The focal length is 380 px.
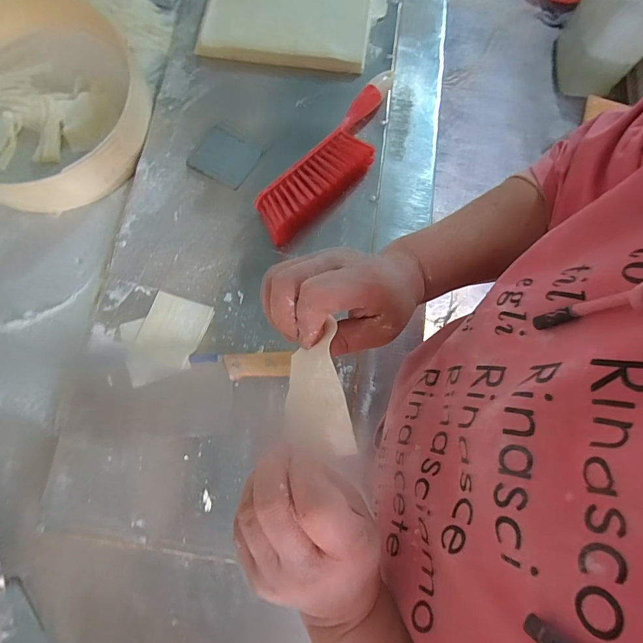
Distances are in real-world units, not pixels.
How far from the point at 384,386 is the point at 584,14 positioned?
2.116m

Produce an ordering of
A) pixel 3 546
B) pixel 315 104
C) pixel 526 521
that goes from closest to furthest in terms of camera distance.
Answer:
pixel 526 521
pixel 3 546
pixel 315 104

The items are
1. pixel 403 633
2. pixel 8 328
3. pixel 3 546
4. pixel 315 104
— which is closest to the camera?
pixel 403 633

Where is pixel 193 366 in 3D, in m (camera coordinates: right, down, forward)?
(-0.158, 0.055, 0.464)

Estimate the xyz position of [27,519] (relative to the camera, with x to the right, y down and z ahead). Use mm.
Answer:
(-341, 230, 437)

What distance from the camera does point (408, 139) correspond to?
1.981 ft

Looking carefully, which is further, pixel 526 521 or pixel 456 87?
pixel 456 87

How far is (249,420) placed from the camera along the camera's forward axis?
1.526 feet

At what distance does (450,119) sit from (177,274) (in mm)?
1635

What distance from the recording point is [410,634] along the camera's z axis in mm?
219

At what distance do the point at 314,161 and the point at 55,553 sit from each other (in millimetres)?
575

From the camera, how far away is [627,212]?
0.184 metres

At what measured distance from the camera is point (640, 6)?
1.424 m

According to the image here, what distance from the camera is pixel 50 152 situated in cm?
54.3

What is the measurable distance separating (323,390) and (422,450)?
0.086 m

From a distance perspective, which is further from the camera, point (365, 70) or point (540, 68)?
point (540, 68)

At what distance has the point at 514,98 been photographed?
1761 millimetres

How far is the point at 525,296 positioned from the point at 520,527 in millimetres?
122

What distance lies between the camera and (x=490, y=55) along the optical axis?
6.087 feet

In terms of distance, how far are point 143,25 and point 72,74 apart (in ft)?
0.479

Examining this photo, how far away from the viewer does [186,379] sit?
1.516 ft

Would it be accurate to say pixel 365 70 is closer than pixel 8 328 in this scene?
No

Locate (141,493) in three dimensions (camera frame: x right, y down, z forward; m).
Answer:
(-0.212, 0.203, 0.444)
